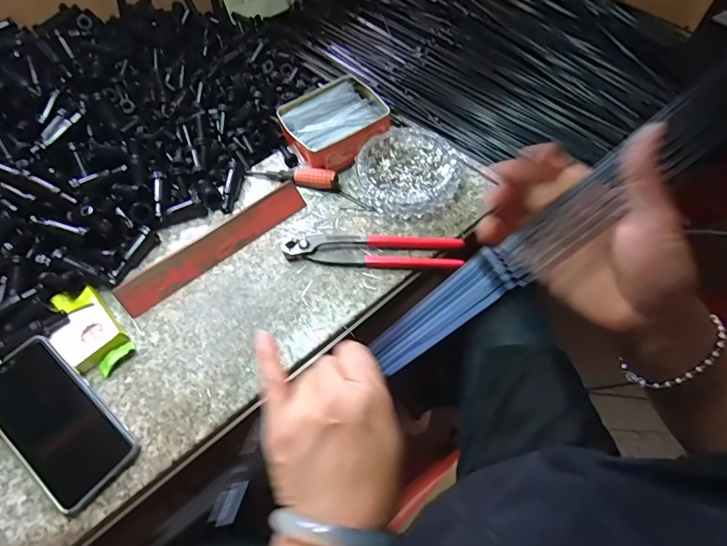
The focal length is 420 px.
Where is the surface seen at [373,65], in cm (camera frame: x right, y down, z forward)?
(1.4, -31.1, 63.0)

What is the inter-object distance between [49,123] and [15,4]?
0.208m

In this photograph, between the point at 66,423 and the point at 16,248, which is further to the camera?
the point at 16,248

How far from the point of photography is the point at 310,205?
52.0 cm

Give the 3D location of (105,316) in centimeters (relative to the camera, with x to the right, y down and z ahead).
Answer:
(-27.5, 4.6, 44.5)

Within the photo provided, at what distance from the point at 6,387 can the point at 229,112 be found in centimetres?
40.2

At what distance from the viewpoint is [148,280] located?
458mm

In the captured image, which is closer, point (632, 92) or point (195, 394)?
point (195, 394)

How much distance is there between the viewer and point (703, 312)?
26.6 cm

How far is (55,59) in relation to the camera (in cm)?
55.9

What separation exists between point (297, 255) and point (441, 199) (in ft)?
0.594

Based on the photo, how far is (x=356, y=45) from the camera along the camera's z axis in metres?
0.656

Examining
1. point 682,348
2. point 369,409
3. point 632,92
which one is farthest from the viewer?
point 632,92

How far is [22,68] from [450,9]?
1.945 feet

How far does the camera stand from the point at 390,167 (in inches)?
20.86

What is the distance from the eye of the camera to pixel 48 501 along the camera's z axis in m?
0.368

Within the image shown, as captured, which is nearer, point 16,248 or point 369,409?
point 369,409

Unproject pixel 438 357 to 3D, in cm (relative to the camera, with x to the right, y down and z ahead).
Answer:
(11.1, 12.5, 62.6)

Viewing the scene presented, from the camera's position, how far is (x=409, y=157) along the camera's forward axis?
0.534 m

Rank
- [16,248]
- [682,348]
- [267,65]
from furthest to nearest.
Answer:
1. [267,65]
2. [16,248]
3. [682,348]

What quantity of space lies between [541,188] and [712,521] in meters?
0.214

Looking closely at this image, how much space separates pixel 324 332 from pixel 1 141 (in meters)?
0.455

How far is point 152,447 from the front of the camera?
38.7 centimetres
